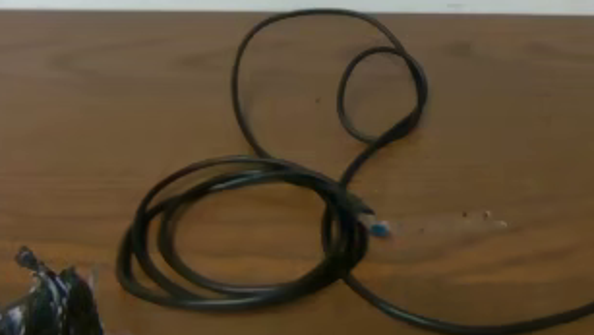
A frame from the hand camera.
Now determine: the point at <401, 332> or the point at <326, 78>, which is farther from the camera?
Answer:
The point at <326, 78>.
Is the point at <386, 272> more remote from the camera than the point at <242, 126>? Return a boolean.
Answer:
False
For this image, determine the depth of the point at <391, 113>.
Answer:
~17.7 inches.
What's the distance from my viewpoint to the point at <167, 136>?
Answer:
~17.5 inches.
Need depth of the point at <389, 136> from the camera.
Answer:
~16.6 inches.
Estimate, in the real 3D scene, the distance from the point at <401, 332> to the point at <389, 136>.
Answer:
~6.2 inches.
